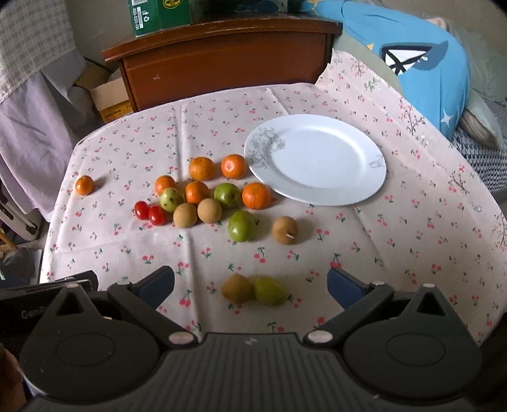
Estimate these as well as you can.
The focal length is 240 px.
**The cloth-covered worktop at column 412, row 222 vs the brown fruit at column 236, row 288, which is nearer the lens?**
the brown fruit

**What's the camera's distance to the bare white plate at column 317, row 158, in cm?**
32.6 centimeters

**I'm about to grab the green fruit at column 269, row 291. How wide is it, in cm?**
2.8 centimeters

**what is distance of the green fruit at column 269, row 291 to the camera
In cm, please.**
19.6 centimeters

